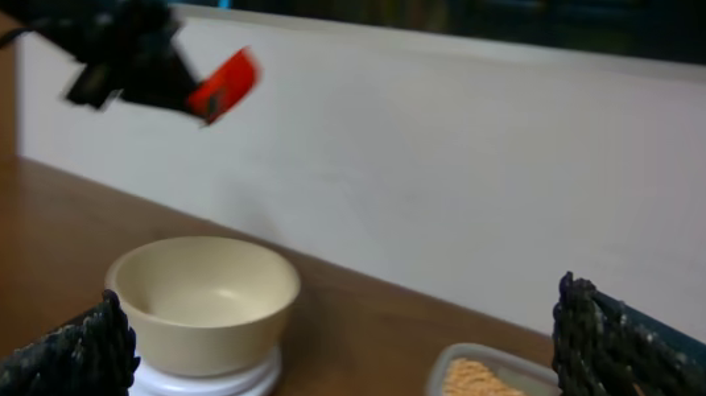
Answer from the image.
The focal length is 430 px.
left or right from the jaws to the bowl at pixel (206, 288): left
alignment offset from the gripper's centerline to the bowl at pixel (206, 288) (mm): 137 to the left / 225 down
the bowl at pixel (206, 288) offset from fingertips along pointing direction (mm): 295
